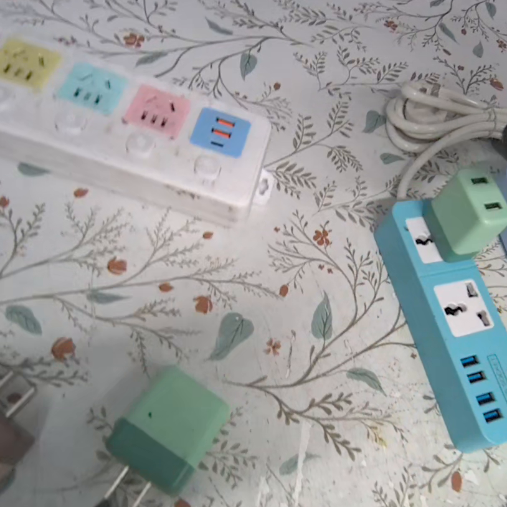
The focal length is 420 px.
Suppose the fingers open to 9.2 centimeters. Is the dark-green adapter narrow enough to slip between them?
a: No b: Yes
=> b
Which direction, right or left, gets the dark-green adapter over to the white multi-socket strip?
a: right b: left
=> b
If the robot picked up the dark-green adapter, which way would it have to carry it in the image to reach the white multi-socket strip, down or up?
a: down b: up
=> b
